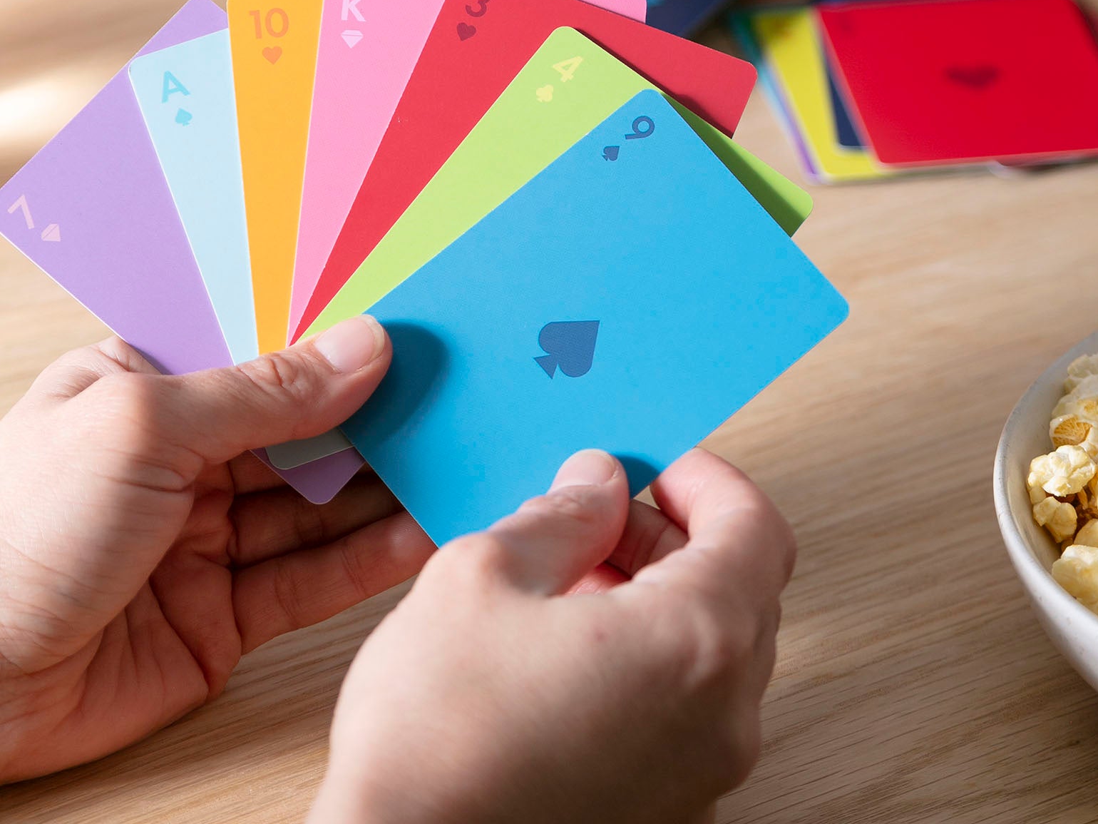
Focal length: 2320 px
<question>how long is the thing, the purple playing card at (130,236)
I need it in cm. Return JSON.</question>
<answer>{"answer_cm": 8.8}</answer>
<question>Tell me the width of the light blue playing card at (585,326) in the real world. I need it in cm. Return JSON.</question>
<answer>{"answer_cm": 5.6}</answer>
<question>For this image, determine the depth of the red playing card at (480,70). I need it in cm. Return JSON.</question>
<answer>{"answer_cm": 44.1}</answer>
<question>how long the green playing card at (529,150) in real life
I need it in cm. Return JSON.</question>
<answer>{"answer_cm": 8.1}</answer>
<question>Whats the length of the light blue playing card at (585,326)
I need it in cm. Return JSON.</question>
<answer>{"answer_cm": 8.6}</answer>
